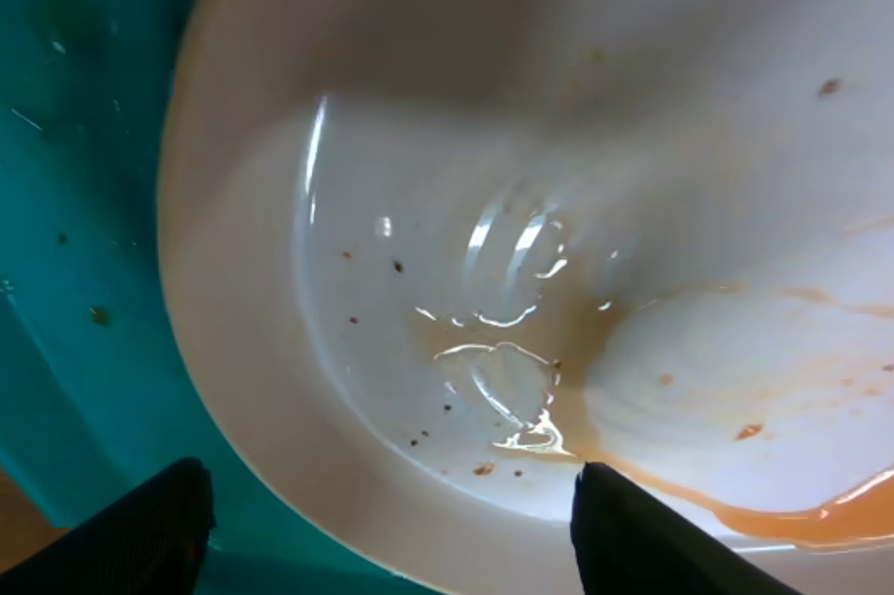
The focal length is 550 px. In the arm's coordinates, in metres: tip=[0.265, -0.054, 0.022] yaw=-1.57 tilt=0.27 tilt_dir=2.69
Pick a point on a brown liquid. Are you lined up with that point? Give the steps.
Brown liquid: at (883, 511)
Where the gripper would land: (400, 385)
Offset right in the picture ≈ 0.109 m
Offset up in the picture ≈ -0.027 m
Picture right, in the arm's axes = (cos(yaw), sin(yaw)) = (cos(-1.57), sin(-1.57)) = (0.001, -1.000)
Picture up, in the arm's axes = (-sin(yaw), cos(yaw)) = (1.000, 0.001)
Move = offset right × picture right + offset up × picture up = 0.109 × (0.001, -1.000) + (-0.027) × (1.000, 0.001) = (-0.027, -0.109) m
New position = tip + move = (0.265, -0.054) + (-0.027, -0.109) = (0.238, -0.163) m
Distance to move = √((-0.027)² + (-0.109)²) = 0.112 m
Lined up (within 0.02 m)? 0.112 ≥ 0.02, so no
